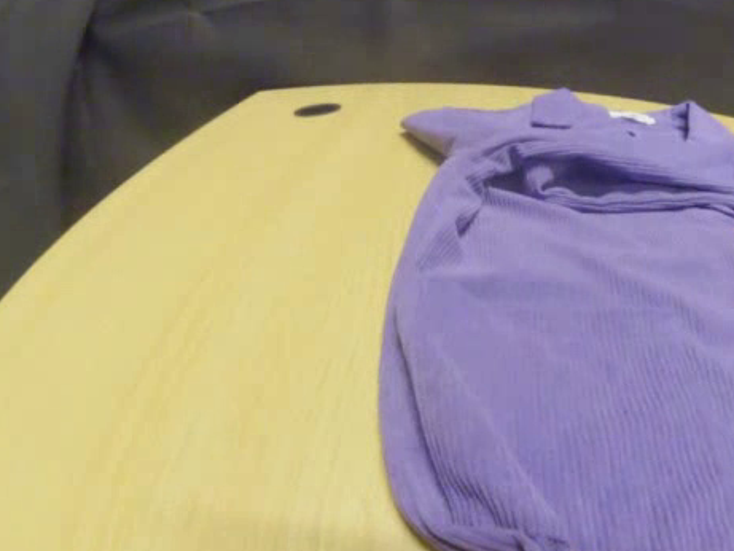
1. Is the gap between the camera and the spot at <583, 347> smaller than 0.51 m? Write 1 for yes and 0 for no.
1
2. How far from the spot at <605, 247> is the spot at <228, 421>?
0.233 m.
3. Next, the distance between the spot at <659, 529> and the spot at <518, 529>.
0.049 m.
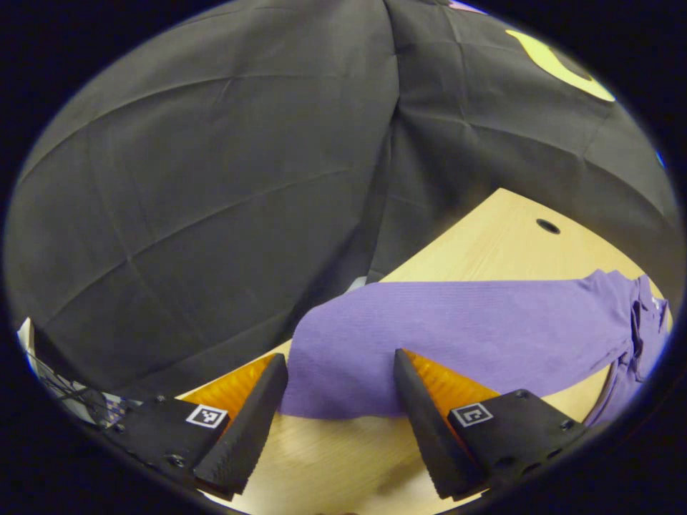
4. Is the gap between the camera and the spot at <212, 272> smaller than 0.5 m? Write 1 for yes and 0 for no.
1
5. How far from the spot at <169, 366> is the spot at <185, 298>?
0.209 m.
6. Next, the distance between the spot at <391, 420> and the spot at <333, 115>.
0.523 m.
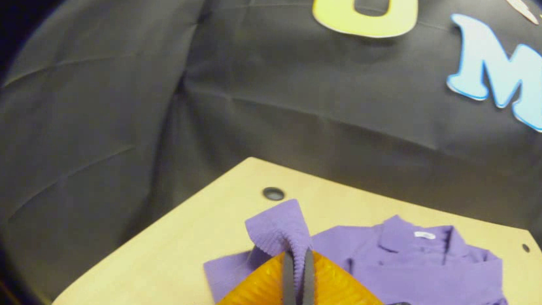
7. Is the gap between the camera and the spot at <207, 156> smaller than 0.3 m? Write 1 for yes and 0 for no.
0
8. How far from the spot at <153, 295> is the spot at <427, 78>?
0.694 m.
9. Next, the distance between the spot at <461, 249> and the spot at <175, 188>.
1.035 m.
